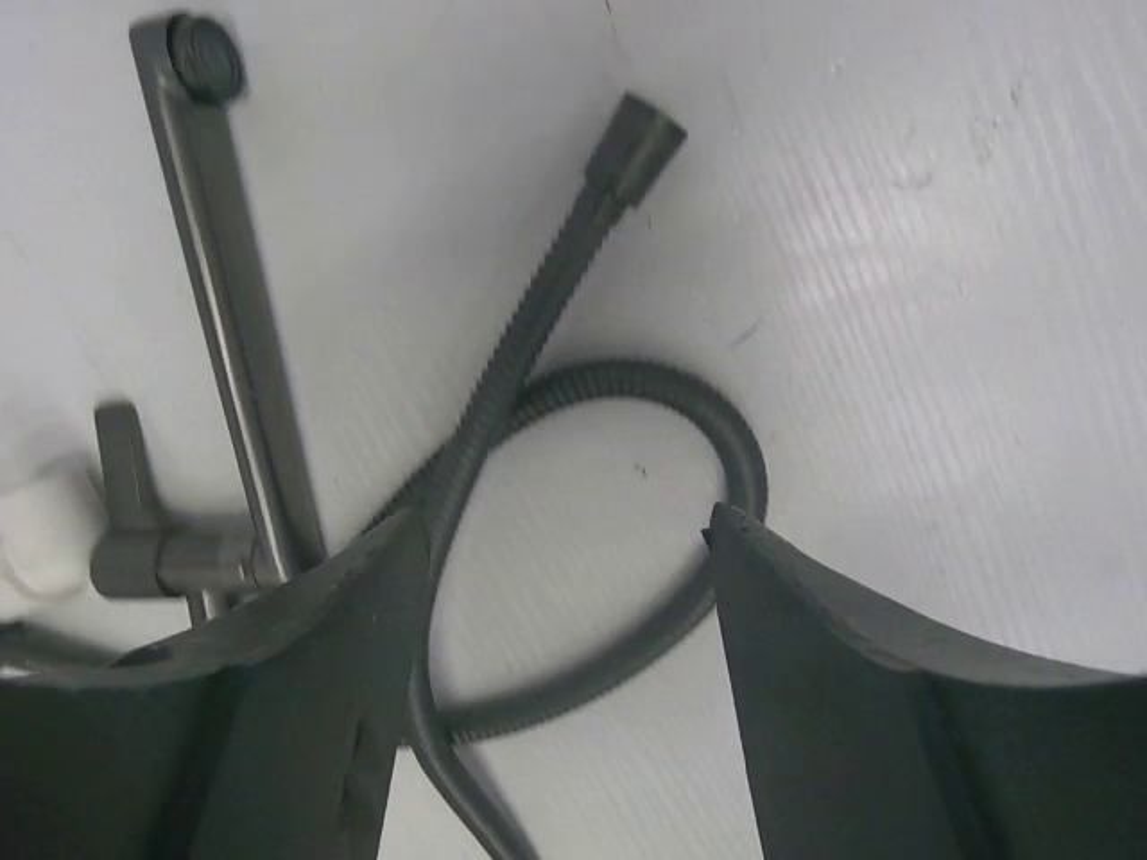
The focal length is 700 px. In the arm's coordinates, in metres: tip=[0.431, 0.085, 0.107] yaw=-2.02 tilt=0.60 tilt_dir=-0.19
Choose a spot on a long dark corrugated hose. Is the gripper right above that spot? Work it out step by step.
Long dark corrugated hose: at (642, 138)
Where the gripper would land: (621, 410)
Offset right in the picture ~ 0.007 m
Offset up in the picture ~ 0.084 m
Picture right, in the arm's axes = (cos(yaw), sin(yaw)) = (cos(-2.02), sin(-2.02)) = (-0.434, -0.901)
Picture up, in the arm's axes = (-sin(yaw), cos(yaw)) = (0.901, -0.434)
Move = offset right * picture right + offset up * picture up = 0.007 * (-0.434, -0.901) + 0.084 * (0.901, -0.434) = (0.073, -0.043) m
Goal = tip + move = (0.431, 0.085) + (0.073, -0.043) = (0.504, 0.042) m
Distance to move = sqrt(0.073**2 + (-0.043)**2) = 0.085 m
Lined up (within 0.02 m)? 0.085 >= 0.02, so no
